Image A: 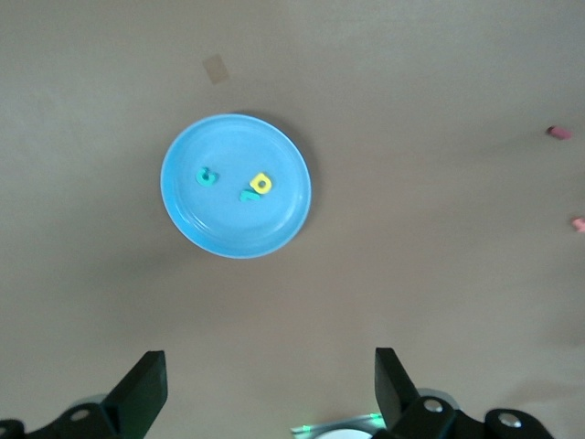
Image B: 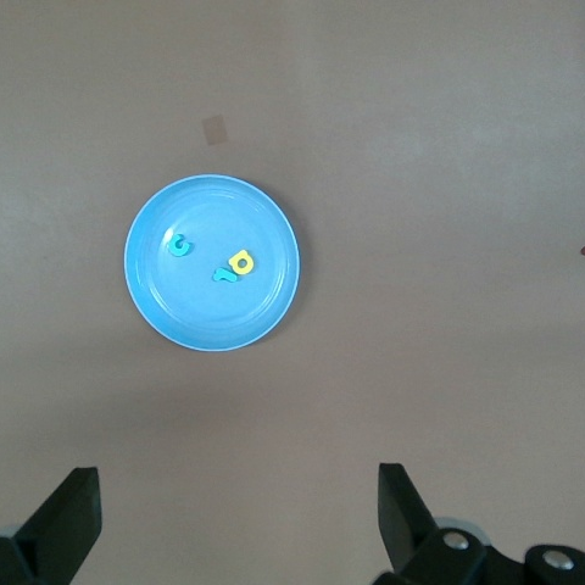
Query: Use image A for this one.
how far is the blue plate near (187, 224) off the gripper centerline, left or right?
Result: 140 mm left.
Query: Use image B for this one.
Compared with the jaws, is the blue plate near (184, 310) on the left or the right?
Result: Hmm, left.
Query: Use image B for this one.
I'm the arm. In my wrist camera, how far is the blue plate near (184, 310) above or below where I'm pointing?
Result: Estimate: 13 mm up.
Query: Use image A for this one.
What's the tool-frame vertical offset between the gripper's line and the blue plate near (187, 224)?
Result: Approximately 32 mm up.
